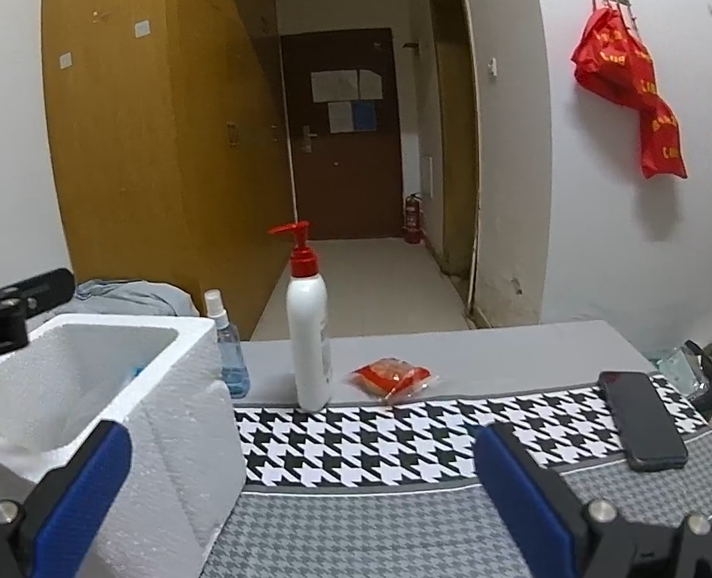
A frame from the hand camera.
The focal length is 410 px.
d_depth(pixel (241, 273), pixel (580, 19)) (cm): 107.1
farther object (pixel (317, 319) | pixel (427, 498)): pixel (317, 319)
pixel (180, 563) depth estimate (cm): 20.9
